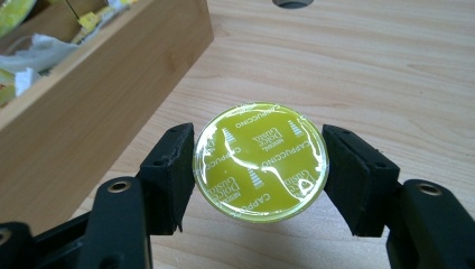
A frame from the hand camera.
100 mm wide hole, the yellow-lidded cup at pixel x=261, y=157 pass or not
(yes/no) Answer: Yes.
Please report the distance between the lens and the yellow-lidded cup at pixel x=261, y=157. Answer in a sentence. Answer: From the lens, the yellow-lidded cup at pixel x=261, y=157 is about 8.1 cm away.
